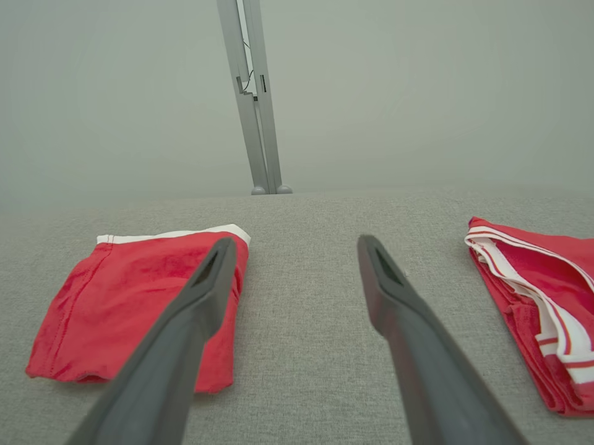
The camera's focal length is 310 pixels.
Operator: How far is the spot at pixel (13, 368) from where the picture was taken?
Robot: 9.6 in.
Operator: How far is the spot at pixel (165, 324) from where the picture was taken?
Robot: 3.0 in.
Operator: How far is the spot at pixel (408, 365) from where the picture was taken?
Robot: 2.7 in.
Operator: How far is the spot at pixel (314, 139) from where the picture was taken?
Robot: 27.9 in.
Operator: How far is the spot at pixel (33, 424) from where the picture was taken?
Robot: 8.2 in.
